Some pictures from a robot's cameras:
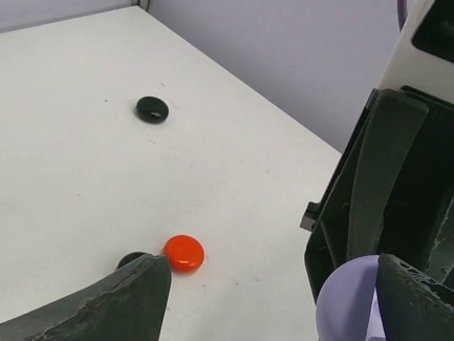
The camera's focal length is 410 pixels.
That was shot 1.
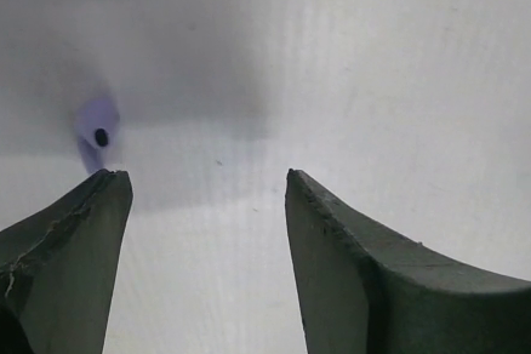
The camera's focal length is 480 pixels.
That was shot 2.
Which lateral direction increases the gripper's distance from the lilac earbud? right
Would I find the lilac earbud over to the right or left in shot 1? right
